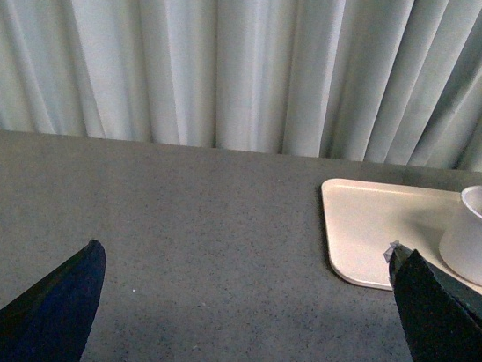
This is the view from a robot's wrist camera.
**Is the mug to the gripper's left or to its right?**
right

**How far forward is the mug, measured from the fingertips along where the gripper points? A rough figure will do. Write numbers in words.**
twenty-three centimetres

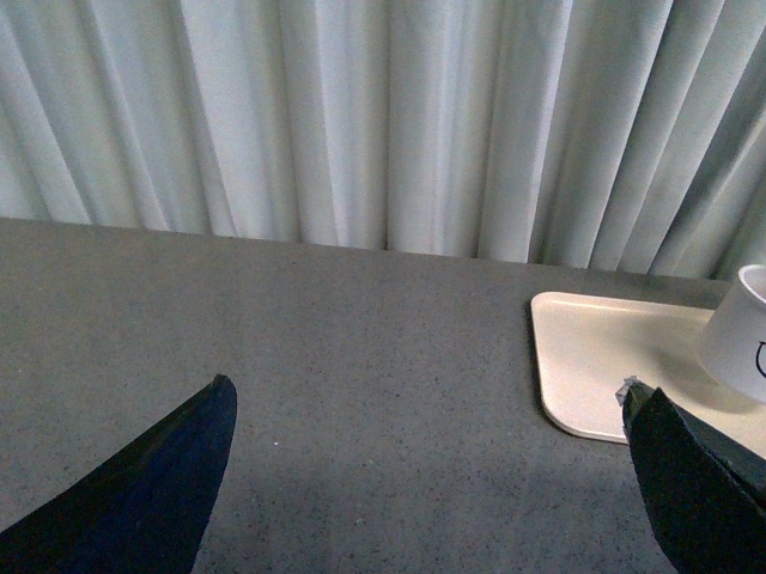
**Is the mug to the gripper's left or to its right?**
right

**How far forward is the mug, measured from the fingertips along where the gripper points? A rough figure will do. Write numbers in words.**
twenty-four centimetres

